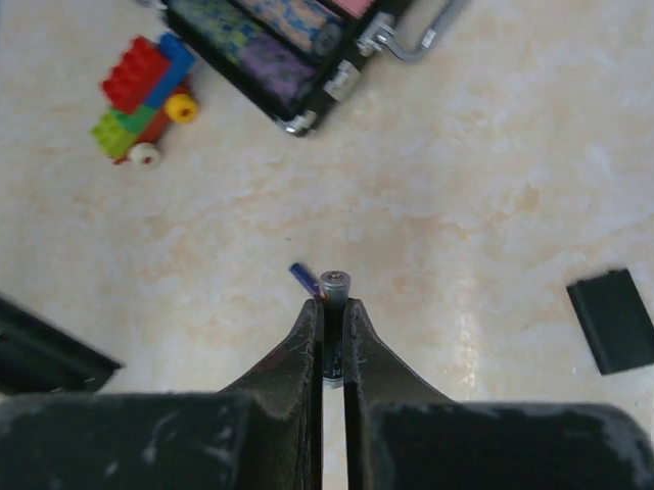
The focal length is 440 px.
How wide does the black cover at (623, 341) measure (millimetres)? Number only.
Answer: 40
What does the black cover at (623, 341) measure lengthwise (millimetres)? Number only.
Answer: 60
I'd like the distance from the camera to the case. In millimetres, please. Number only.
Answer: 364
